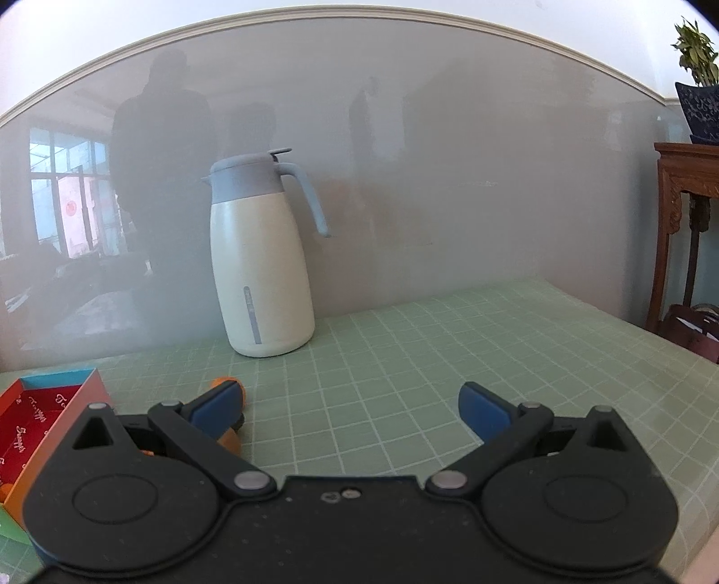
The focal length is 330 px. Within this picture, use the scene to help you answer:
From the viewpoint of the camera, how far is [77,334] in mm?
467

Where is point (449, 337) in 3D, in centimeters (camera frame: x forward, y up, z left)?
(41.7, -4.2, -12.7)

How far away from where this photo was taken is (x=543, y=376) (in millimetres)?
302

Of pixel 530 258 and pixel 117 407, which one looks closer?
pixel 117 407

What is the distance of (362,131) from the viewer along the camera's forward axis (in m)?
0.478

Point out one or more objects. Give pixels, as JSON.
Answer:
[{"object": "orange fruit", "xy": [243, 395]}]

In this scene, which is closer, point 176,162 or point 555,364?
point 555,364

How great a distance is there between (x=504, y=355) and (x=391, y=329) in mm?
161

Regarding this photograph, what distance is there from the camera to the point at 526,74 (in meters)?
0.489

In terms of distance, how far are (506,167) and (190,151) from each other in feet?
1.801

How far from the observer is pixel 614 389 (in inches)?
9.76

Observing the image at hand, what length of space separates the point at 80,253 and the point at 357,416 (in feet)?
1.740

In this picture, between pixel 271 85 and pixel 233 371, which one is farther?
pixel 271 85

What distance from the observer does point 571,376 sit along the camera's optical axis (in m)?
0.289

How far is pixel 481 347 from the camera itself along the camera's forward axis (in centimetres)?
38.2

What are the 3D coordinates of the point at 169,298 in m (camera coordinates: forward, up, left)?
(0.493, 0.011, 0.299)

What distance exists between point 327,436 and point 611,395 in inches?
10.86

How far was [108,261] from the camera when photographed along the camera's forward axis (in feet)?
1.481
